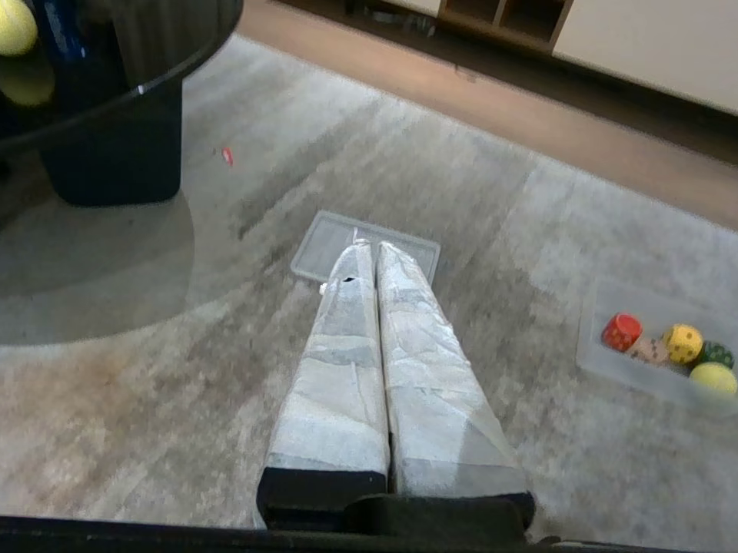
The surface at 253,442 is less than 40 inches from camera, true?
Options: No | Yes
Yes
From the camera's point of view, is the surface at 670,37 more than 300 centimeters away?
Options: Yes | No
No
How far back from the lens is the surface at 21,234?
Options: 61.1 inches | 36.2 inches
36.2 inches
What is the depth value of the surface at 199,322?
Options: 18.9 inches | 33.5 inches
33.5 inches
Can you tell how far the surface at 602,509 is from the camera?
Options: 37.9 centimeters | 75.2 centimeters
75.2 centimeters
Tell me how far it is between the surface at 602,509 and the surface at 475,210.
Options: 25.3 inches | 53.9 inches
25.3 inches
